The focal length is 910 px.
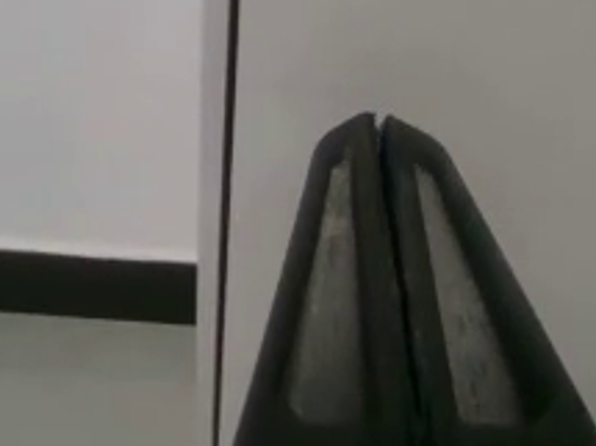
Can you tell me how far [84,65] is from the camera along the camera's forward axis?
1.914 feet

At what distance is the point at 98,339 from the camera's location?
717mm

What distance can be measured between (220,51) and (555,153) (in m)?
0.121

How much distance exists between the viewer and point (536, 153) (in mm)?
312

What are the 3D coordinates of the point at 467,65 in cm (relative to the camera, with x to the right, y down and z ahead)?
(5.3, -5.0, 28.7)

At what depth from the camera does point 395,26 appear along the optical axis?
0.277m

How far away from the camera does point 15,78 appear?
592 millimetres

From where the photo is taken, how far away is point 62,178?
0.646 meters

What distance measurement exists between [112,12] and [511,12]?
1.124ft

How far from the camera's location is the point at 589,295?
360 millimetres

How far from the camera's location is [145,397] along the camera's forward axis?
26.92 inches

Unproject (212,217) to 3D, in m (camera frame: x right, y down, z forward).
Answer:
(-0.031, -0.002, 0.322)

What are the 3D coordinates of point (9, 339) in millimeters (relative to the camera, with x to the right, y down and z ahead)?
(-225, 90, 711)

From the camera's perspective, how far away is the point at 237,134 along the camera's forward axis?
11.88 inches
